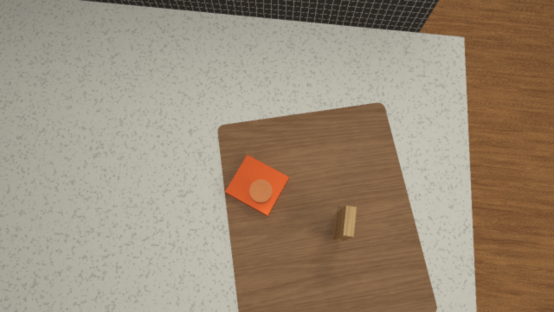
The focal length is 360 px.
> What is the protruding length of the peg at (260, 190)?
1.7 centimeters
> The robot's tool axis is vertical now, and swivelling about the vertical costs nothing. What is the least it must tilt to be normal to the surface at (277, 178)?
0°
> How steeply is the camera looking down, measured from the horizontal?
73°
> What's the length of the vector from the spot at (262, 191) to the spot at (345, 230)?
12.9 centimeters
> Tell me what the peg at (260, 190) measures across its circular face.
3.2 centimeters
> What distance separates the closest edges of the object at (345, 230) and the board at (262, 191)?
8.3 centimeters
